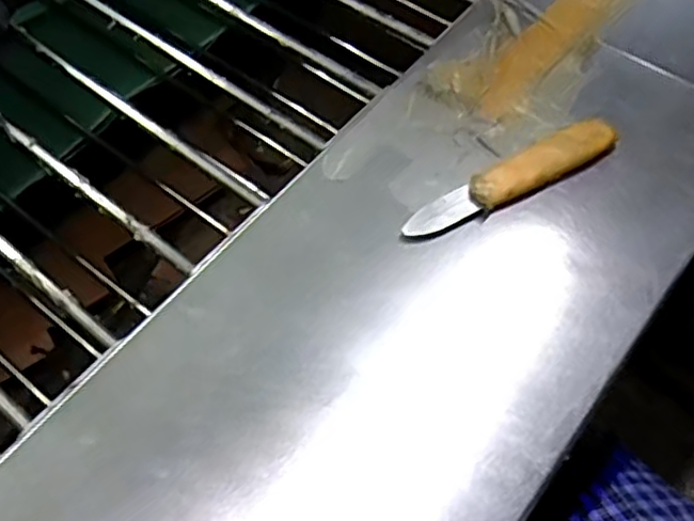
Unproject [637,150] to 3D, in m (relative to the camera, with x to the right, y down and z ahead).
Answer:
(0.199, -0.076, 0.479)

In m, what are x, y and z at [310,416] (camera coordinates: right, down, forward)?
(-0.020, 0.087, 0.388)

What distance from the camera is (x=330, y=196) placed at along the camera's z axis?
1.537ft

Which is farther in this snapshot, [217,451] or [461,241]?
[461,241]

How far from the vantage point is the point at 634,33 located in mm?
532

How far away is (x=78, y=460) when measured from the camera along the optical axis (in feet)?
1.249

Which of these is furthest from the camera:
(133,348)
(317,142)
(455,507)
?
(317,142)

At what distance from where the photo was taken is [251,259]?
0.446 meters

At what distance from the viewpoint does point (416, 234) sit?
44.3 centimetres

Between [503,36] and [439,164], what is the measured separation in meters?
0.131

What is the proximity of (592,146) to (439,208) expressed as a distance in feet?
0.367

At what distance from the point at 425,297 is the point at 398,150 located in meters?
0.118

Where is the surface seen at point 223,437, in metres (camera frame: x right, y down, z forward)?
(-0.068, 0.097, 0.384)

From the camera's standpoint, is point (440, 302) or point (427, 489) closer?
point (427, 489)

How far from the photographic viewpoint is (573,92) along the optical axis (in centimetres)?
50.8

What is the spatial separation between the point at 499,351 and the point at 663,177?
7.03 inches

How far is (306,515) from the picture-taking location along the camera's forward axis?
1.185ft

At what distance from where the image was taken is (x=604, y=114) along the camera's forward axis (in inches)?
19.30

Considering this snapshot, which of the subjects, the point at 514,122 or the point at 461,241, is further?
the point at 514,122

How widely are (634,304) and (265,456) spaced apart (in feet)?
0.763

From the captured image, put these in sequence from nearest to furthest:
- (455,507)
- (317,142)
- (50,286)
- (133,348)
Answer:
1. (455,507)
2. (133,348)
3. (50,286)
4. (317,142)

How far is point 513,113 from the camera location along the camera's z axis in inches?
19.73

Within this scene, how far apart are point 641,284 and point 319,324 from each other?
0.645 feet
